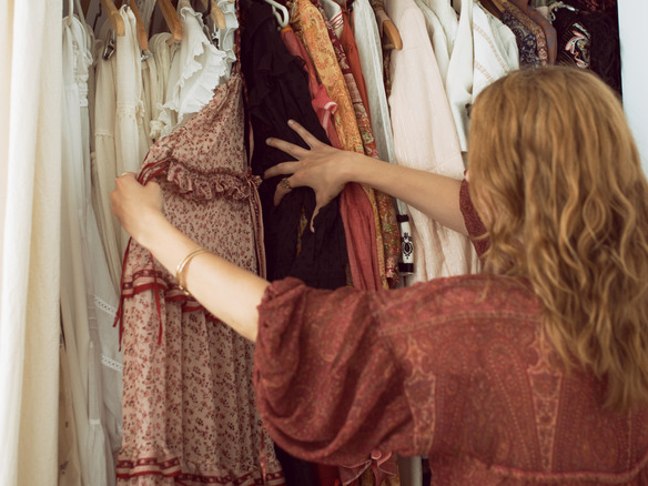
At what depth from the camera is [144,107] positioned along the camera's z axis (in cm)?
143

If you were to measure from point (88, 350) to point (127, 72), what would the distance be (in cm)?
56

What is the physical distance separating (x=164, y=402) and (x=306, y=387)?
364 mm

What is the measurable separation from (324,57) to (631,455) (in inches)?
40.0

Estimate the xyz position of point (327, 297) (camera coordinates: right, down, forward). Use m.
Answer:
(0.01, 0.08, 1.01)

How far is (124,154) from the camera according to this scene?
1.38 metres

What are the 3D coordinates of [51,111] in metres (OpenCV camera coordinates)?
(-0.46, -0.22, 1.16)

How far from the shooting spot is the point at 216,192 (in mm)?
1421

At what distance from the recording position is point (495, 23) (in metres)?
1.75

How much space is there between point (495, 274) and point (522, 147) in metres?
0.19

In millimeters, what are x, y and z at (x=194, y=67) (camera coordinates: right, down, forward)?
(-269, -367, 1414)

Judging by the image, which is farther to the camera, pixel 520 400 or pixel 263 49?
pixel 263 49

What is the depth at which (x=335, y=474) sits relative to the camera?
4.79 feet

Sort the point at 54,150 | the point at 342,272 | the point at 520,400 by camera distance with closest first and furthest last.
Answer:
the point at 520,400 → the point at 54,150 → the point at 342,272

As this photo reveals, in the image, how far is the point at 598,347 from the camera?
0.95 meters

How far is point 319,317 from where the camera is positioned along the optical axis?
3.25ft

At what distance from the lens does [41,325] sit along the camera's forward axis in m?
1.14

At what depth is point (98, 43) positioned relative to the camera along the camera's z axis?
4.87ft

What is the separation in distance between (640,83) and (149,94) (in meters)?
1.17

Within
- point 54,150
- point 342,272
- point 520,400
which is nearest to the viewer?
point 520,400

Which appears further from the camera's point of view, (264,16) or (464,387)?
(264,16)

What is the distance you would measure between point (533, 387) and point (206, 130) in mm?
836
